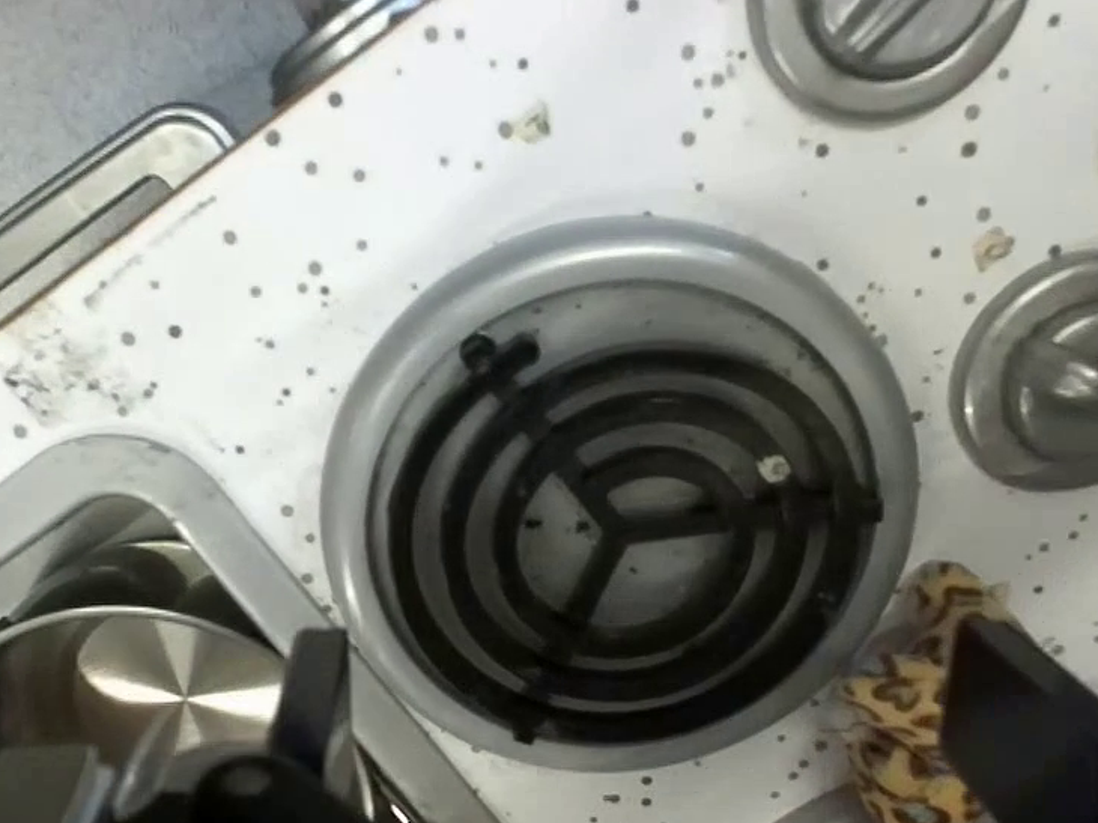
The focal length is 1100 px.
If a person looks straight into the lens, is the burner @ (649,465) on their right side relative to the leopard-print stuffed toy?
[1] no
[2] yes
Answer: [2] yes
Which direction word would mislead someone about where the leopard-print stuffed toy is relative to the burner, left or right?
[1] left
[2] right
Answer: [1] left
